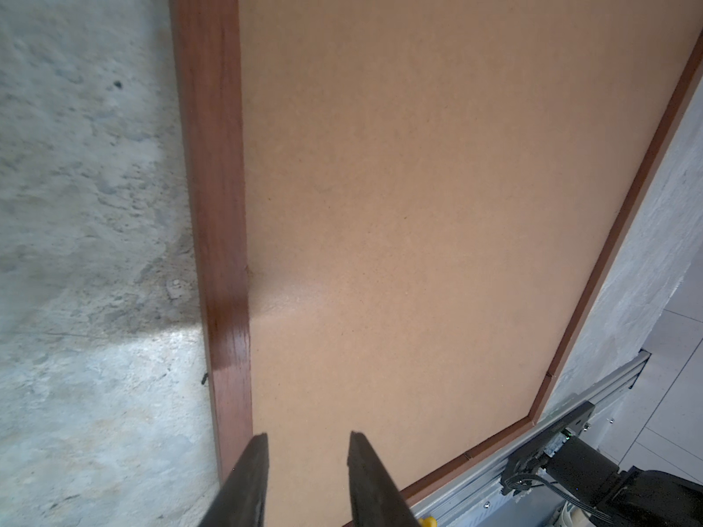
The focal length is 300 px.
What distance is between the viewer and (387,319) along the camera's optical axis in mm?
161

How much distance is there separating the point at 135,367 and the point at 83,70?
0.09 metres

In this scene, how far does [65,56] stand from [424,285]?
16.1cm

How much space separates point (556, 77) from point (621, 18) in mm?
52

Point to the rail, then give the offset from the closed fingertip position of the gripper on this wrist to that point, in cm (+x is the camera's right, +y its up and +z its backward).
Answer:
(221, 228), offset (-2.9, 6.5, -0.2)

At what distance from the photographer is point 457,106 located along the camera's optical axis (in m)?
0.14

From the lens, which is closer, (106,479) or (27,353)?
(27,353)

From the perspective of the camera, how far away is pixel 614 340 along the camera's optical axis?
0.47 meters

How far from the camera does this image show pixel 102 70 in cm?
7.0

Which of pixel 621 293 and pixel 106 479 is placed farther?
pixel 621 293

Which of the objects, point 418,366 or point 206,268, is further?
point 418,366

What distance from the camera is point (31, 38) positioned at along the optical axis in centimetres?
6.2

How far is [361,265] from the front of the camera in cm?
13.7

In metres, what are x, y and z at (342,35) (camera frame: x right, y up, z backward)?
(-0.004, 0.069, -0.099)

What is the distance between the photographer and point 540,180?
0.642ft

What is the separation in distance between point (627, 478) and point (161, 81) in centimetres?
56.9

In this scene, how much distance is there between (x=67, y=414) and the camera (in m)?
0.09

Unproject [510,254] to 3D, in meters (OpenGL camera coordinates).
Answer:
(0.101, 0.005, -0.208)
